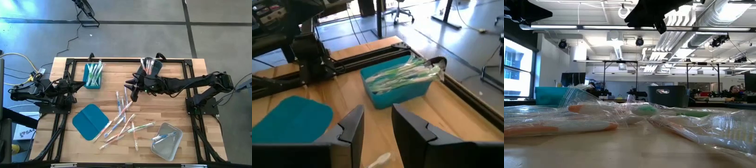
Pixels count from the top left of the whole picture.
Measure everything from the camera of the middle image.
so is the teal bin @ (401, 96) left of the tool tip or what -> no
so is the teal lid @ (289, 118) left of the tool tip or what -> yes
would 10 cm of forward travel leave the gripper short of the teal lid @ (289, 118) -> yes
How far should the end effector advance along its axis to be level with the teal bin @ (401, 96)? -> The gripper's remaining advance to be level with the teal bin @ (401, 96) is 11.1 in.
